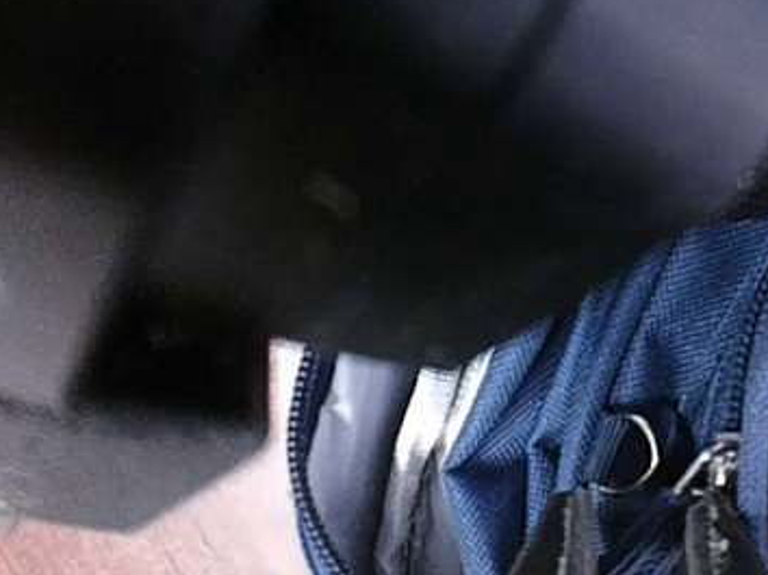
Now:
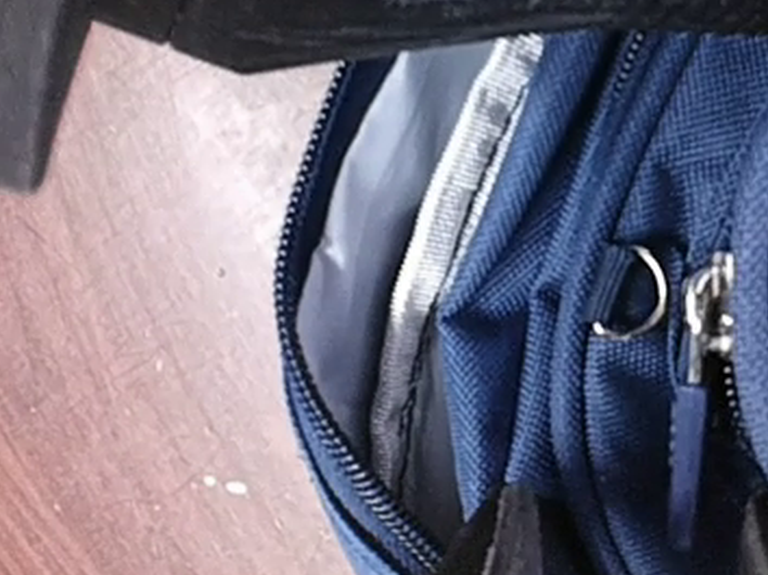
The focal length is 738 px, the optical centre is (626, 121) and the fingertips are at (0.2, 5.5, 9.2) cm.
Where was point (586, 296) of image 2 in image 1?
[585, 456]
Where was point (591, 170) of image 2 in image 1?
[585, 336]
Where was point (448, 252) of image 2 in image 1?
[447, 404]
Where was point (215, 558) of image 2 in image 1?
out of view
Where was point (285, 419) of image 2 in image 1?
[281, 538]
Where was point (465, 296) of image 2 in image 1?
[469, 450]
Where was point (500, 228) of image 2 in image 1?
[502, 392]
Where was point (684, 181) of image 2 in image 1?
[673, 348]
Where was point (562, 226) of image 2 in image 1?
[559, 386]
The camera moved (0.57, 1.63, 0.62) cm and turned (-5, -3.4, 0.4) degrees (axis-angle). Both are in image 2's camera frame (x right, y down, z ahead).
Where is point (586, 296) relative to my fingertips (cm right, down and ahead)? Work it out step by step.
Match in image 1: (585, 456)
Lens distortion: too large to triangulate
Depth ≈ 10.0 cm
Right of the camera = (x - centre x) * depth / focal length = (586 - 626) * 10.0 / 738 = -0.5 cm
Down from the camera = (y - centre y) * depth / focal length = (296 - 121) * 10.0 / 738 = 2.4 cm
From the fingertips = (right, down, depth) - fingertips = (-0.5, 2.4, 10.0) - (0.2, 5.5, 9.2) = (-0.7, -3.1, 0.8) cm
Between the fingers? no
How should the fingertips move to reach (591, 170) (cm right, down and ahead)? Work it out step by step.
Match in image 1: (585, 336)
Lens distortion: small
With the camera's turn undone = (585, 336) rotated by (5, 3.4, -0.4) degrees = (631, 268)
Disparity in y = 268 - 170 = 98 px
Pixels from centre = 268 - 121 = 147 px
Depth = (focal length * move down - pixels from centre * move ahead) / disparity = (738 * 1.63 - 147 * 0.62) / 98 = (1202.94 - 91.14) / 98 = 1111.8 / 98 = 11.3 cm
Right of the camera = (x - centre x) * depth / focal length = (591 - 626) * 11.3 / 738 = -0.5 cm
Down from the camera = (y - centre y) * depth / focal length = (170 - 121) * 11.3 / 738 = 0.8 cm
From the fingertips = (right, down, depth) - fingertips = (-0.5, 0.8, 11.3) - (0.2, 5.5, 9.2) = (-0.7, -4.7, 2.1) cm
Between the fingers? no
